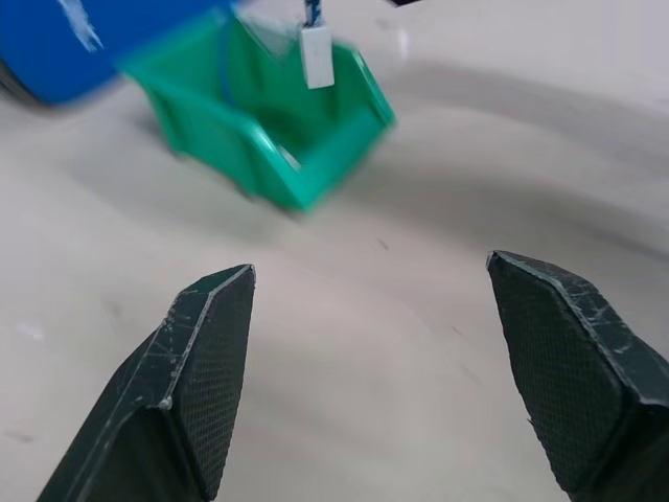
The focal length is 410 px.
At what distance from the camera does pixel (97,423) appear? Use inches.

2.2

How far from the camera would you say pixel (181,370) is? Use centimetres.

6.1

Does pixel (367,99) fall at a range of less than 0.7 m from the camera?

yes

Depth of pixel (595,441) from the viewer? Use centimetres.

6.3

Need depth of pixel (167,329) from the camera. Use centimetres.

6.8

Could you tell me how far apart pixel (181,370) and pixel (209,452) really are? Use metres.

0.017

